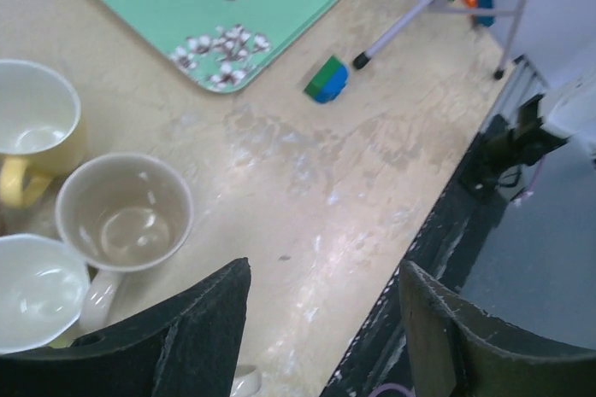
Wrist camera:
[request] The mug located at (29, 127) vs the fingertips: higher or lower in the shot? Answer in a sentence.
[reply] In the shot, the mug located at (29, 127) appears higher than the fingertips.
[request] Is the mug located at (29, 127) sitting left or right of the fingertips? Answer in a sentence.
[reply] Pretty sure it's left.
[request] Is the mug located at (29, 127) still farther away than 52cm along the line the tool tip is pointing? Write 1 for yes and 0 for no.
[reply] 0
